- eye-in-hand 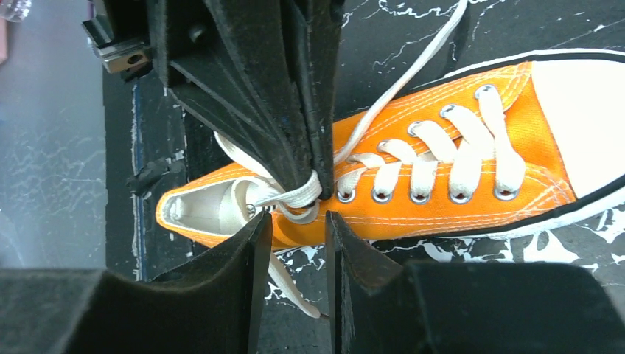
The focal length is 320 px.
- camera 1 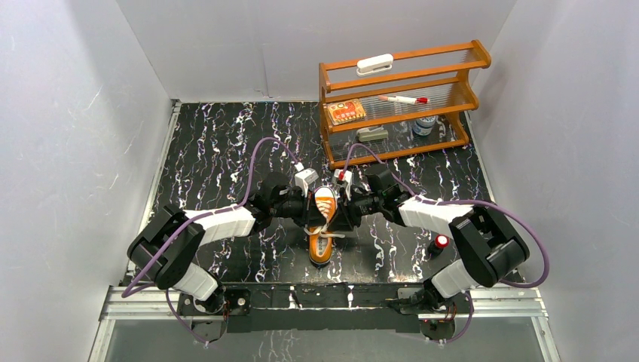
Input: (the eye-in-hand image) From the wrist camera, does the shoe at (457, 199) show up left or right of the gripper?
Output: right
